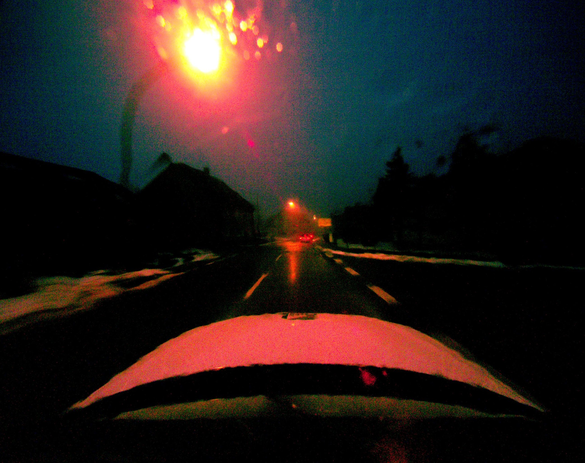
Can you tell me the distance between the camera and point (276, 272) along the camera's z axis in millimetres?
8085

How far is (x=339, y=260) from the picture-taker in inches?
439

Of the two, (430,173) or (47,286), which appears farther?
(430,173)

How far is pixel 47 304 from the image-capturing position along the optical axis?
4.55 meters

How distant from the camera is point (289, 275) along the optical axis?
24.3ft

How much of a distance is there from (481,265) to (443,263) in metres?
1.44

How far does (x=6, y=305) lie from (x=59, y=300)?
1.04 metres

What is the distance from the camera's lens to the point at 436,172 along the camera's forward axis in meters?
19.9

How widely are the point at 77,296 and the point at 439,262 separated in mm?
13092

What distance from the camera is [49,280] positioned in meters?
6.66

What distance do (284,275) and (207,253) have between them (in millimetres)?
8792

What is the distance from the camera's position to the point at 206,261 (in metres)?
11.8

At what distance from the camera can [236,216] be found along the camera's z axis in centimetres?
3118

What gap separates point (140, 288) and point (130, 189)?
3936mm

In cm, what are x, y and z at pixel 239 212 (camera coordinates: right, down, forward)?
(-868, -267, 3351)

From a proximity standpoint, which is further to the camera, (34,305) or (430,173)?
(430,173)

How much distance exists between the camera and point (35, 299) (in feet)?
15.6

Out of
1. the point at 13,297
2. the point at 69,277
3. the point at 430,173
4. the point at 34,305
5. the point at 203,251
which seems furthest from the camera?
the point at 430,173

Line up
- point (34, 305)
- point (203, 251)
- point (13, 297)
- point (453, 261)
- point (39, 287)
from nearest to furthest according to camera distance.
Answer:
point (34, 305)
point (13, 297)
point (39, 287)
point (453, 261)
point (203, 251)

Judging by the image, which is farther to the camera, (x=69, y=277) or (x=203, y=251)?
(x=203, y=251)

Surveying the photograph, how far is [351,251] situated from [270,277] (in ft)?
30.7

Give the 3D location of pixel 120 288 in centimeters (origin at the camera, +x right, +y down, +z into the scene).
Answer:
(-415, 136, 517)

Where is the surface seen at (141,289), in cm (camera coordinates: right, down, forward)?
(-426, 161, 601)
